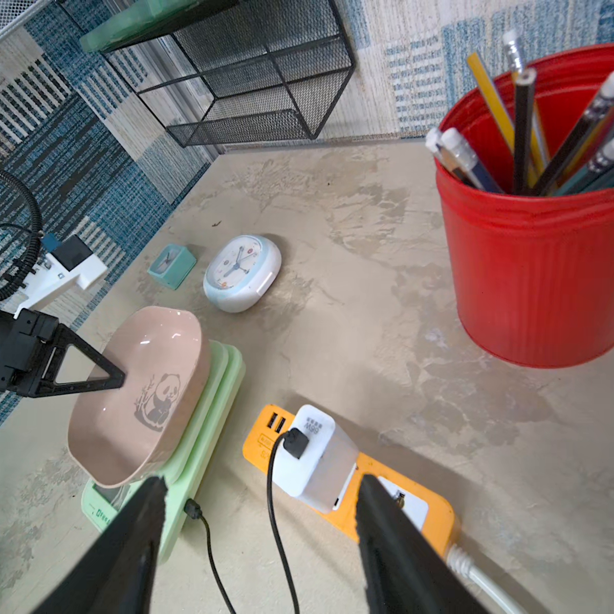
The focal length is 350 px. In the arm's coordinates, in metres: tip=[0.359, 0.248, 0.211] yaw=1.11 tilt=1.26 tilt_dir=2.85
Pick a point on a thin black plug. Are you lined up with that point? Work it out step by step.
Thin black plug: pixel (295, 442)
Going straight down, the gripper lands at: (408, 587)
Offset right in the picture ≈ -0.032 m
Offset up in the picture ≈ 0.059 m
Picture right, in the arm's axes = (cos(yaw), sin(yaw)) = (cos(1.11), sin(1.11)) = (0.445, 0.896)
Picture up, in the arm's axes = (-sin(yaw), cos(yaw)) = (-0.896, 0.445)
Move = offset right × picture right + offset up × picture up = -0.032 × (0.445, 0.896) + 0.059 × (-0.896, 0.445) = (-0.067, -0.002) m
Target = tip + move = (0.359, 0.248) + (-0.067, -0.002) = (0.292, 0.246) m
Distance to move = √((-0.067)² + (-0.002)²) = 0.067 m
Lined up (within 0.02 m)? 0.067 ≥ 0.02, so no
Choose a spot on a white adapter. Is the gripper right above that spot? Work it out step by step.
White adapter: pixel (312, 478)
Going straight down, the gripper lands at: (408, 587)
Offset right in the picture ≈ -0.029 m
Offset up in the picture ≈ 0.043 m
Picture right, in the arm's axes = (cos(yaw), sin(yaw)) = (cos(1.11), sin(1.11)) = (0.445, 0.896)
Picture up, in the arm's axes = (-sin(yaw), cos(yaw)) = (-0.896, 0.445)
Move = offset right × picture right + offset up × picture up = -0.029 × (0.445, 0.896) + 0.043 × (-0.896, 0.445) = (-0.051, -0.007) m
Target = tip + move = (0.359, 0.248) + (-0.051, -0.007) = (0.308, 0.241) m
Distance to move = √((-0.051)² + (-0.007)²) = 0.051 m
Lined up (within 0.02 m)? 0.051 ≥ 0.02, so no
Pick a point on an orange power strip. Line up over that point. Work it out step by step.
Orange power strip: pixel (438, 529)
Going straight down, the gripper lands at: (408, 587)
Offset right in the picture ≈ 0.030 m
Offset up in the picture ≈ 0.021 m
Picture right, in the arm's axes = (cos(yaw), sin(yaw)) = (cos(1.11), sin(1.11)) = (0.445, 0.896)
Picture up, in the arm's axes = (-sin(yaw), cos(yaw)) = (-0.896, 0.445)
Move = offset right × picture right + offset up × picture up = 0.030 × (0.445, 0.896) + 0.021 × (-0.896, 0.445) = (-0.005, 0.036) m
Target = tip + move = (0.359, 0.248) + (-0.005, 0.036) = (0.354, 0.284) m
Distance to move = √((-0.005)² + 0.036²) = 0.036 m
Already lined up (within 0.02 m)? 0.036 ≥ 0.02, so no
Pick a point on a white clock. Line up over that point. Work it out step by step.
White clock: pixel (241, 273)
Going straight down, the gripper lands at: (408, 587)
Offset right in the picture ≈ -0.115 m
Offset up in the picture ≈ 0.297 m
Picture right, in the arm's axes = (cos(yaw), sin(yaw)) = (cos(1.11), sin(1.11)) = (0.445, 0.896)
Picture up, in the arm's axes = (-sin(yaw), cos(yaw)) = (-0.896, 0.445)
Move = offset right × picture right + offset up × picture up = -0.115 × (0.445, 0.896) + 0.297 × (-0.896, 0.445) = (-0.317, 0.029) m
Target = tip + move = (0.359, 0.248) + (-0.317, 0.029) = (0.042, 0.277) m
Distance to move = √((-0.317)² + 0.029²) = 0.318 m
Already lined up (within 0.02 m)? 0.318 ≥ 0.02, so no
